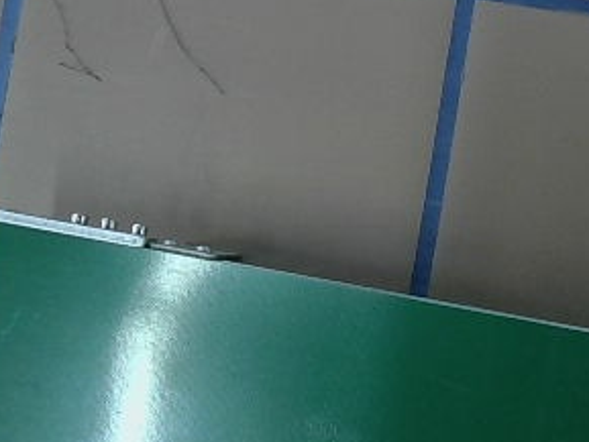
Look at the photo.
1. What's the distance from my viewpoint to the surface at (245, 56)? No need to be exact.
52 cm
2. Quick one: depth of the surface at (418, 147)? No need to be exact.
51 cm
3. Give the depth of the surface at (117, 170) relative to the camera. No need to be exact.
52 cm
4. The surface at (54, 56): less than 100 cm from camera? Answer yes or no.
Yes
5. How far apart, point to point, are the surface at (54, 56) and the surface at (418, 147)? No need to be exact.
20 cm
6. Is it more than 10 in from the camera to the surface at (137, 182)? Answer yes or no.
Yes
